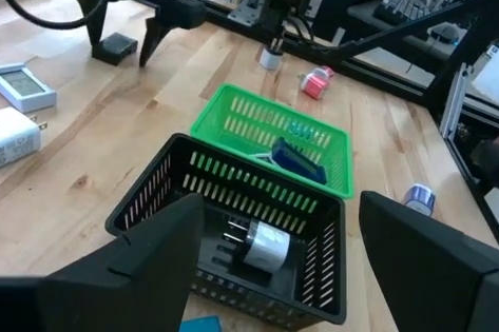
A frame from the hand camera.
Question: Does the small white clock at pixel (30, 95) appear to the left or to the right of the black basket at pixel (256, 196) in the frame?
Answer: Left

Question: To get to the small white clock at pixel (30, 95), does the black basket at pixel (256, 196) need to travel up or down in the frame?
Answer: Up

